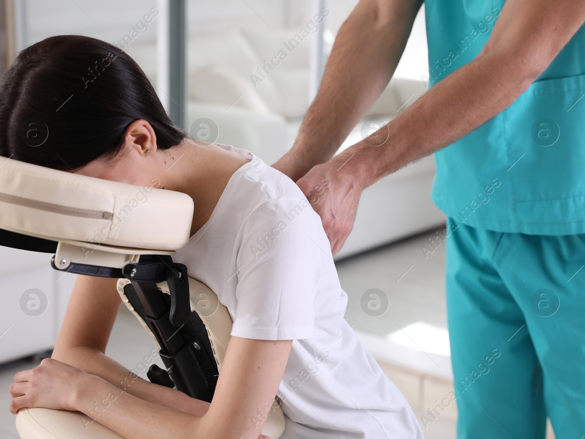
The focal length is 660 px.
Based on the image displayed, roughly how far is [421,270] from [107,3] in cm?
202

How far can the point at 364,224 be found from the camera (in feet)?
11.0

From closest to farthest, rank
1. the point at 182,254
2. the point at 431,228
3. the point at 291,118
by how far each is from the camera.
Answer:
the point at 182,254, the point at 291,118, the point at 431,228

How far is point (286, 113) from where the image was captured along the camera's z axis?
2.93 meters

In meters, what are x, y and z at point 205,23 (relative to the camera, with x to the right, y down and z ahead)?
(-0.39, -0.87, 2.96)

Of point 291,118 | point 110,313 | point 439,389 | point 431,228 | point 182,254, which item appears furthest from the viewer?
point 431,228

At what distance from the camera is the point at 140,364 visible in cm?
253

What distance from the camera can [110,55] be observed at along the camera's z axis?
787 mm

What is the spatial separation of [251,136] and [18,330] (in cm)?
126

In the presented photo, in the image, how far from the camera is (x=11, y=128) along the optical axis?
30.4 inches

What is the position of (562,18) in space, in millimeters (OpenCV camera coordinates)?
(383, -285, 945)

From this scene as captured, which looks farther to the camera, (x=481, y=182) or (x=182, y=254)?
(x=481, y=182)

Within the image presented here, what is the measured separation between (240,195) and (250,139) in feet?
7.09

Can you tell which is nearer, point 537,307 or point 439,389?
point 537,307

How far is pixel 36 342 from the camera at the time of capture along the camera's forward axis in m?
2.54

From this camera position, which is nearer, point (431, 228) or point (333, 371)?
point (333, 371)

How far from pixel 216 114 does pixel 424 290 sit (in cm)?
128

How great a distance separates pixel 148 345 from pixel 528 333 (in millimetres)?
1879

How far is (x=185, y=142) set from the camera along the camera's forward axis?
0.92 m

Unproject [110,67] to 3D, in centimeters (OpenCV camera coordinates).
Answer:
(-21, -18, 78)

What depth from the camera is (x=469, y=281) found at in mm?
1252

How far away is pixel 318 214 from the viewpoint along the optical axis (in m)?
0.92

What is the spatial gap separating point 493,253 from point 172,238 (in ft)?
2.18
